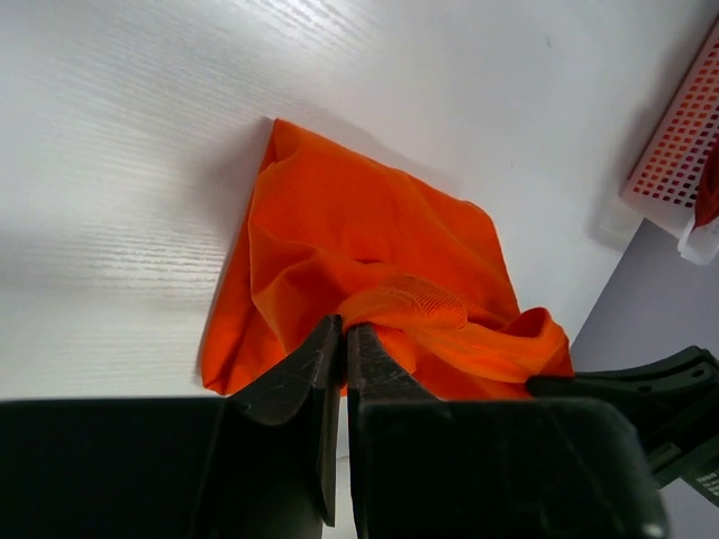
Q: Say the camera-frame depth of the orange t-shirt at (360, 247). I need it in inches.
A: 11 inches
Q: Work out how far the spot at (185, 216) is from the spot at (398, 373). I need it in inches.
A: 8 inches
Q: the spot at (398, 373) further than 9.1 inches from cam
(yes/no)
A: no
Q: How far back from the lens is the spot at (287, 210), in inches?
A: 10 inches
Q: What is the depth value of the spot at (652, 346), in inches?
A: 30 inches
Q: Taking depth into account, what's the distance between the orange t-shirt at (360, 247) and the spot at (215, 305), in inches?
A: 4 inches
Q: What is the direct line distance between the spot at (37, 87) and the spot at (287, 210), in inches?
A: 5 inches
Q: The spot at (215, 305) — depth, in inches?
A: 11 inches
